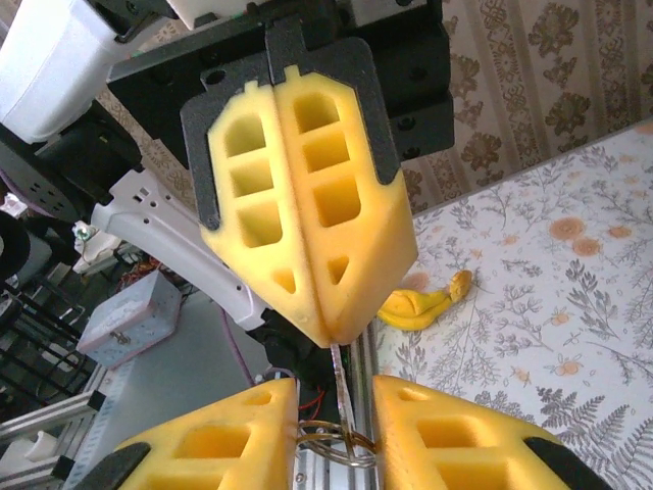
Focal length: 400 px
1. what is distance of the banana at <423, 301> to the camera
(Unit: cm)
47.2 centimetres from the camera.
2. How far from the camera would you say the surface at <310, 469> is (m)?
I'd say 0.432 metres.
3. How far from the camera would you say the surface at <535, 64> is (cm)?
59.5 centimetres or so.
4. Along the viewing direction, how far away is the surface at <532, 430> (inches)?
2.6 inches or so.
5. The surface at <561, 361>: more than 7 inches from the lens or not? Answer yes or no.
Yes
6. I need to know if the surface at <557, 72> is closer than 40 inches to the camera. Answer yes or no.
Yes
